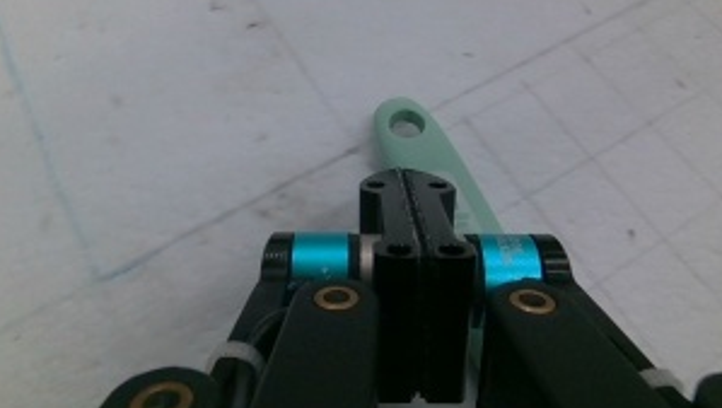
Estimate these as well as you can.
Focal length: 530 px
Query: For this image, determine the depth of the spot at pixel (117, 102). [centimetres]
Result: 12.8
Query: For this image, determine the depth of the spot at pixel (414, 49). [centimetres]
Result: 13.8
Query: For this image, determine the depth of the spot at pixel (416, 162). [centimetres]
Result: 10.6
